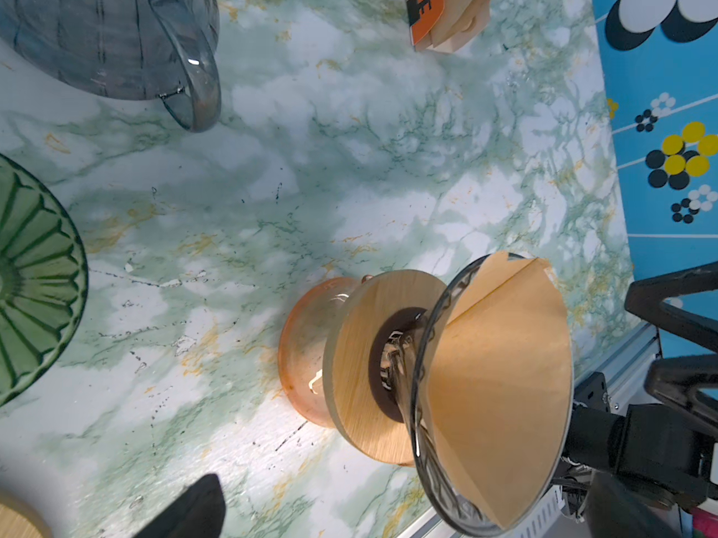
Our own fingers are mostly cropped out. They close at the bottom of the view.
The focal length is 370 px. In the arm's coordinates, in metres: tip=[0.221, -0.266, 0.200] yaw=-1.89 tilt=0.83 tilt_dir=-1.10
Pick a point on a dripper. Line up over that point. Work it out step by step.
Dripper: at (423, 459)
Where the gripper would land: (222, 382)
Error right in the picture ≈ 0.028 m
Error up in the picture ≈ -0.004 m
Picture right, in the arm's axes = (cos(yaw), sin(yaw)) = (cos(-1.89), sin(-1.89)) = (-0.314, -0.949)
Picture up, in the arm's axes = (-sin(yaw), cos(yaw)) = (0.949, -0.314)
Move = error right · picture right + error up · picture up = 0.028 · (-0.314, -0.949) + (-0.004) · (0.949, -0.314) = (-0.013, -0.025) m
Target = tip + move = (0.221, -0.266) + (-0.013, -0.025) = (0.208, -0.291) m
Length of the move = √((-0.013)² + (-0.025)²) = 0.028 m
Lined up already (within 0.02 m)? 0.028 ≥ 0.02, so no
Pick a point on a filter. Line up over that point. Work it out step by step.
Filter: at (498, 384)
Where the gripper would land: (222, 382)
Error right in the picture ≈ 0.103 m
Error up in the picture ≈ 0.007 m
Picture right, in the arm's axes = (cos(yaw), sin(yaw)) = (cos(-1.89), sin(-1.89)) = (-0.314, -0.949)
Picture up, in the arm's axes = (-sin(yaw), cos(yaw)) = (0.949, -0.314)
Move = error right · picture right + error up · picture up = 0.103 · (-0.314, -0.949) + 0.007 · (0.949, -0.314) = (-0.026, -0.100) m
Target = tip + move = (0.221, -0.266) + (-0.026, -0.100) = (0.195, -0.366) m
Length of the move = √((-0.026)² + (-0.100)²) = 0.103 m
Lined up already (within 0.02 m)? 0.103 ≥ 0.02, so no
